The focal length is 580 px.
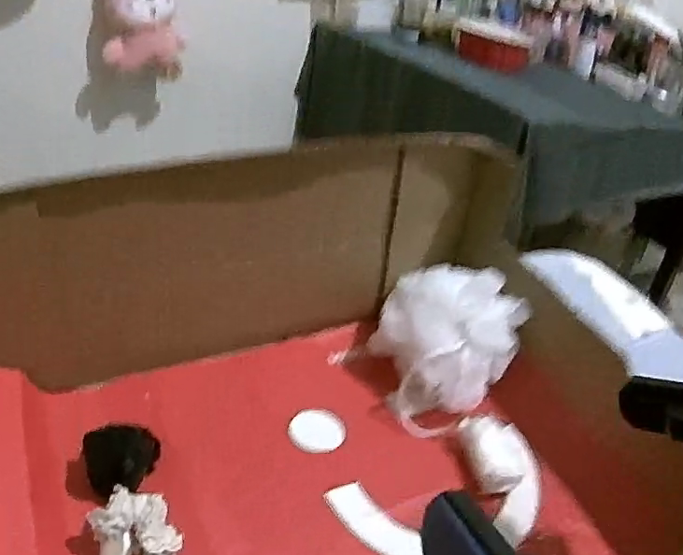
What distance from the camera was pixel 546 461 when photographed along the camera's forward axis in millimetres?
335

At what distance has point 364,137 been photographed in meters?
1.219

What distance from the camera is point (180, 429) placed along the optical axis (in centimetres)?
31.0

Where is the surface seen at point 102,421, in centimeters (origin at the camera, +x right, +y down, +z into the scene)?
(-13.6, 8.4, 30.3)

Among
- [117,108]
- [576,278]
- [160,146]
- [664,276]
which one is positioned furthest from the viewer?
[664,276]

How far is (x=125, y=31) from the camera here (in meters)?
1.015

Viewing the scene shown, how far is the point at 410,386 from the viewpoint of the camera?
347mm

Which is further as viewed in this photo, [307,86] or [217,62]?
[307,86]

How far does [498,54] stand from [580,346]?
3.110 feet

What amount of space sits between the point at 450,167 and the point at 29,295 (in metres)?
0.271

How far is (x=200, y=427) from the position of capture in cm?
31.3

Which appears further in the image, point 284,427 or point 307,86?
point 307,86

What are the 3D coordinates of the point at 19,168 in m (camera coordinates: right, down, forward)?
(-0.693, -0.257, 1.104)

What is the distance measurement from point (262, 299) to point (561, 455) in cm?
21.7

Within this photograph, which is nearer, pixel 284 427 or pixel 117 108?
pixel 284 427

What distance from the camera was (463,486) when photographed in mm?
311

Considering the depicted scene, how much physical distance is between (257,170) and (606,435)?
0.852 feet

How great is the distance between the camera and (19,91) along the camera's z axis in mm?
1018

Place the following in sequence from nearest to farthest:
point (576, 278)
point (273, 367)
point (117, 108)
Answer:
point (273, 367) → point (576, 278) → point (117, 108)

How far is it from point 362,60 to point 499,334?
0.955 m

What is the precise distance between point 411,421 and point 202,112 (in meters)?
1.109

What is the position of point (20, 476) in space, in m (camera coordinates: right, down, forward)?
(-0.155, 0.098, 0.236)

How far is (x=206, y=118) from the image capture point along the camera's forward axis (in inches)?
50.94
